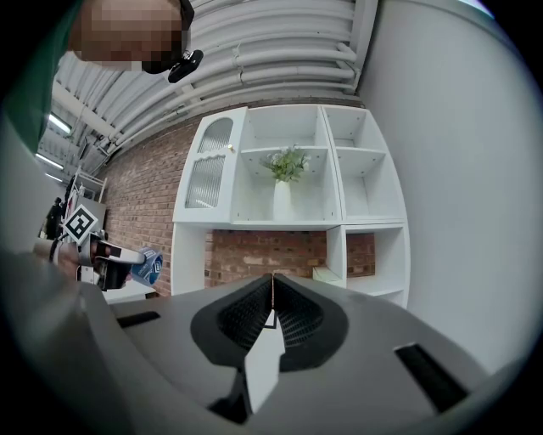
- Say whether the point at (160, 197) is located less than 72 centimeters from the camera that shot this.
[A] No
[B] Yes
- A
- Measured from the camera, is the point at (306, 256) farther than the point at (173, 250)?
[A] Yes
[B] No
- A
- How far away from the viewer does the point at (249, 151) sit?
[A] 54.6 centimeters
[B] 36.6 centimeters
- A
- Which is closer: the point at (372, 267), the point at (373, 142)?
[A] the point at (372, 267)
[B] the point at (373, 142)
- B
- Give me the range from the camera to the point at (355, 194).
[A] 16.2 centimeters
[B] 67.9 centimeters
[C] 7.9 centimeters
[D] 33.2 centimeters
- B
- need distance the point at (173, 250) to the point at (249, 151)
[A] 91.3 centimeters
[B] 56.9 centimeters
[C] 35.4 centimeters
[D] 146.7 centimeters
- B
